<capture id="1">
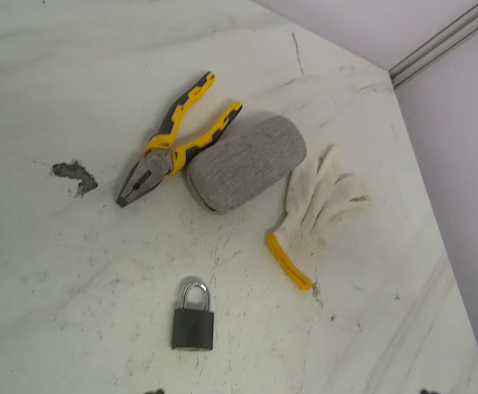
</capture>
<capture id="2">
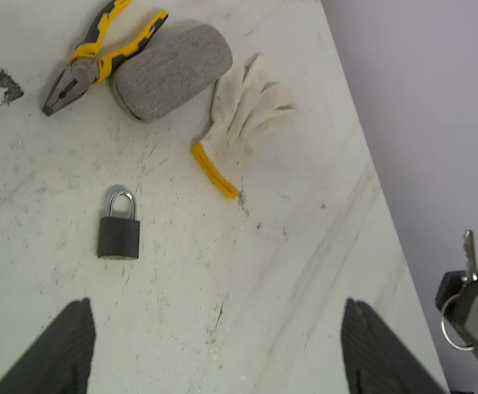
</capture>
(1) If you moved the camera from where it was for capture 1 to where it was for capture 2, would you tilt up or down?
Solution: down
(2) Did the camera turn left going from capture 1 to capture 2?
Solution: no
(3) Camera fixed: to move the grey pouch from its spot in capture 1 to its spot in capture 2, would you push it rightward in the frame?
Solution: no
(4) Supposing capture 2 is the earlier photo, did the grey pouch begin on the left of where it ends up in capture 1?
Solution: yes
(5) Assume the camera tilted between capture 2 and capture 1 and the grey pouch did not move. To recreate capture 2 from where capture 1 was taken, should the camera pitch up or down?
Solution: down
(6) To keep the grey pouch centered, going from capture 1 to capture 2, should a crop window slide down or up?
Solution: up
